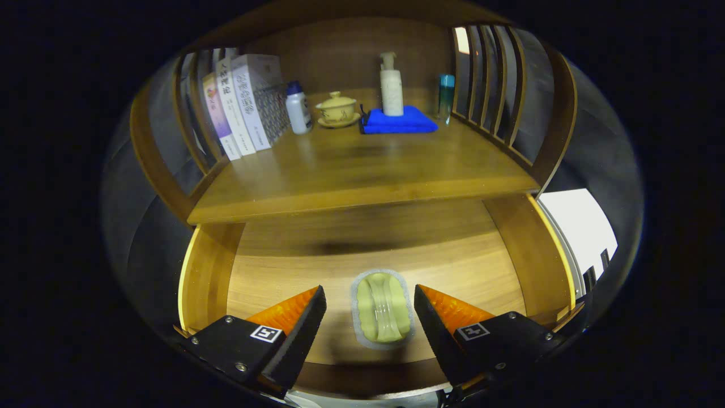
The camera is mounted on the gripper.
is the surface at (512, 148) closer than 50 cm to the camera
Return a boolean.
true
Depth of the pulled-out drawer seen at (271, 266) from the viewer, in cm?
24.7 cm
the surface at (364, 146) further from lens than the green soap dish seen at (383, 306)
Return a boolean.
true
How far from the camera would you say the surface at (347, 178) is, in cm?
21.7 cm
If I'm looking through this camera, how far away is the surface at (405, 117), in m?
0.318 m
